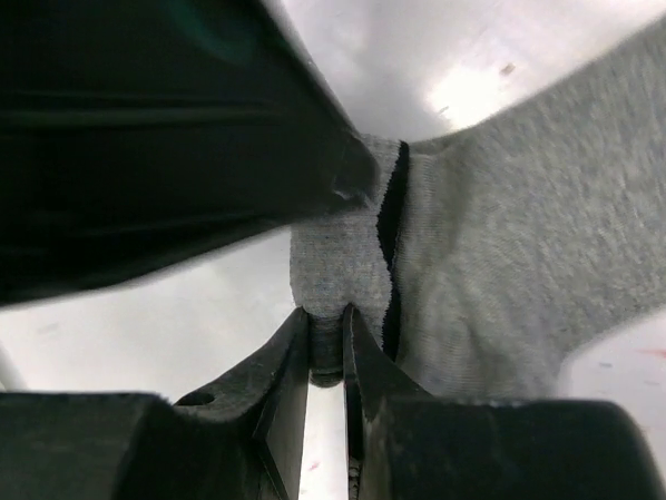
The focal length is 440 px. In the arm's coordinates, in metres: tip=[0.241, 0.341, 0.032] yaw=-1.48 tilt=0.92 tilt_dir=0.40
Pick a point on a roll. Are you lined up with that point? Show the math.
Roll: pixel (340, 262)
Spot straight below the gripper: (327, 319)
Gap right in the image ≈ 0.007 m
Gap up in the image ≈ 0.019 m
Image right, in the arm's axes = (cos(yaw), sin(yaw)) = (cos(-1.48), sin(-1.48)) = (0.091, -0.996)
Image up, in the arm's axes = (-sin(yaw), cos(yaw)) = (0.996, 0.091)
Move = gap right × image right + gap up × image up = 0.007 × (0.091, -0.996) + 0.019 × (0.996, 0.091) = (0.020, -0.005) m
Target = tip + move = (0.241, 0.341) + (0.020, -0.005) = (0.261, 0.336) m
Distance to move = √(0.020² + (-0.005)²) = 0.021 m
Lined up (within 0.02 m)? 0.021 ≥ 0.02, so no
